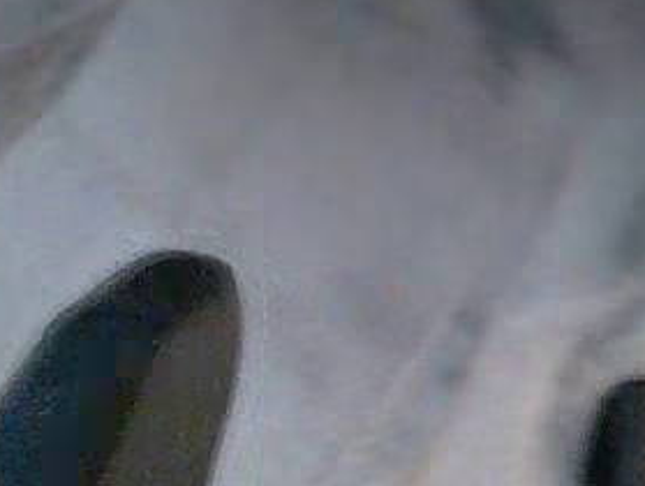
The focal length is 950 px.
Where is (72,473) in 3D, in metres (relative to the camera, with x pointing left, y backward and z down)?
(0.016, -0.064, 0.015)

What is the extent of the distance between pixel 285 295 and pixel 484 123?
0.180m

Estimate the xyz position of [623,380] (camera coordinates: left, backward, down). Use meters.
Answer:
(-0.204, -0.619, 0.094)

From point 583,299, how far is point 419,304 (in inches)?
4.40

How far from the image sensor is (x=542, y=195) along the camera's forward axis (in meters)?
0.629

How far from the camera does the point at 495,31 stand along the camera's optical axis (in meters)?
0.646

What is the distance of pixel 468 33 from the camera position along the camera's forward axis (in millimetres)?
650

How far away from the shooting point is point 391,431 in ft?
2.077

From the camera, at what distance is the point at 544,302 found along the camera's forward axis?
24.63 inches

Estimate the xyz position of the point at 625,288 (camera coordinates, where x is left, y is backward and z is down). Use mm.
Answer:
(-207, -621, 31)

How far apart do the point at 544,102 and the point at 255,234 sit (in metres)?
0.219

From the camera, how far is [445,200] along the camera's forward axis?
63.7cm

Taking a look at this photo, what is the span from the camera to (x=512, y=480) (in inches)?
24.56

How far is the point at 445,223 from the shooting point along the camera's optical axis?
25.02 inches

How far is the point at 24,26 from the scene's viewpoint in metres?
0.755
